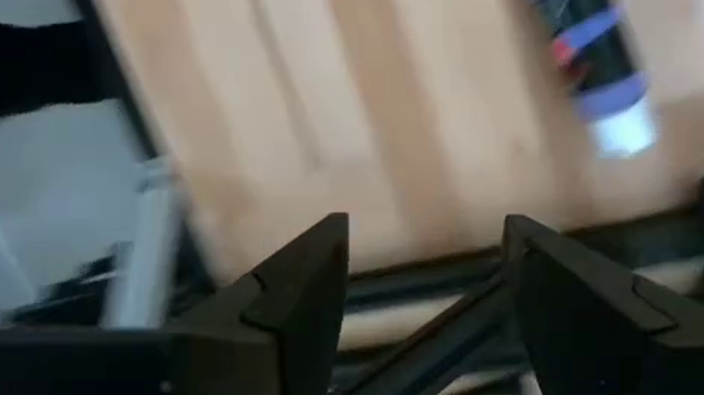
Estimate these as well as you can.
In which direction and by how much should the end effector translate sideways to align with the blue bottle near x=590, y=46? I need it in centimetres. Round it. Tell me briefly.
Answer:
Around 8 centimetres to the right.
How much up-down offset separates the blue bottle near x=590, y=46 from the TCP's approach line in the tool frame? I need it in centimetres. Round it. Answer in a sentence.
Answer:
Nudge it 2 centimetres up.
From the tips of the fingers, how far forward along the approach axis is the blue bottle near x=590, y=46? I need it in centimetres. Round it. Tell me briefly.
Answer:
12 centimetres forward.
